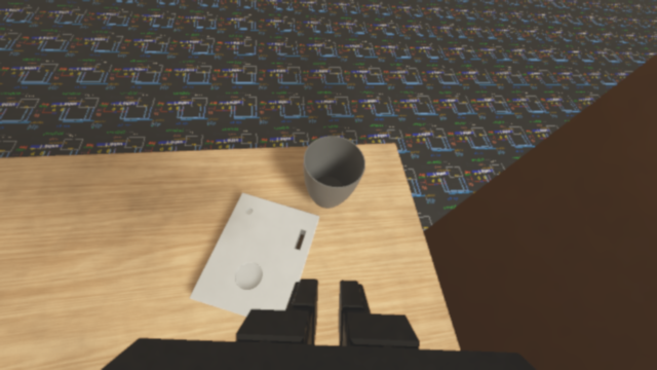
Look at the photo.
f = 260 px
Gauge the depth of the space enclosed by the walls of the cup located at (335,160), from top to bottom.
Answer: 0.072 m
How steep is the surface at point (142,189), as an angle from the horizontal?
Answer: 0°
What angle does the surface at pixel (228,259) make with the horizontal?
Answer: 0°
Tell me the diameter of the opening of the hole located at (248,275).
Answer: 0.029 m
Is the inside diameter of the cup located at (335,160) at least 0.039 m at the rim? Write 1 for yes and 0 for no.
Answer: 1
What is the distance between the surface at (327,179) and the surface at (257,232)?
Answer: 0.118 m
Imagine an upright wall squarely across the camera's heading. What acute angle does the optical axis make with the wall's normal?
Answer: 60°
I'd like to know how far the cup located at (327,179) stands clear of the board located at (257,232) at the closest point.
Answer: 0.014 m
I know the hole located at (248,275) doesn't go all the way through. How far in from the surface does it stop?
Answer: 0.005 m
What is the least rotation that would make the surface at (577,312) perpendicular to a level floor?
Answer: 0°
